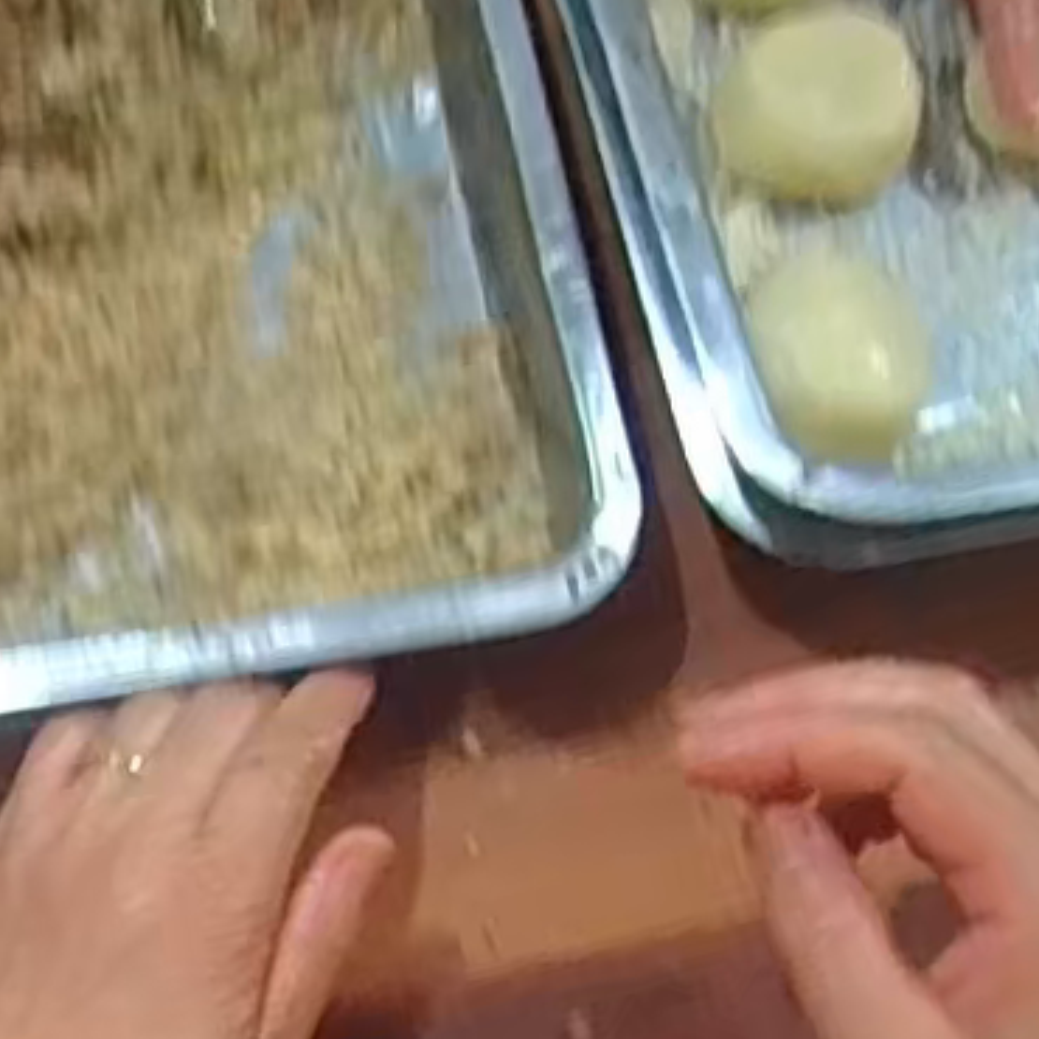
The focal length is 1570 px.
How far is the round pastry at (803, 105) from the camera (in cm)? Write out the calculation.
Opposite edges: (710, 105), (923, 105)
Actual size ≈ 6.3 cm
Apparent size = 923 − 710 = 213 px
Distance from the camera = focal length × actual size ÷ apparent size = 1570 × 6.3 ÷ 213 = 46.4 cm
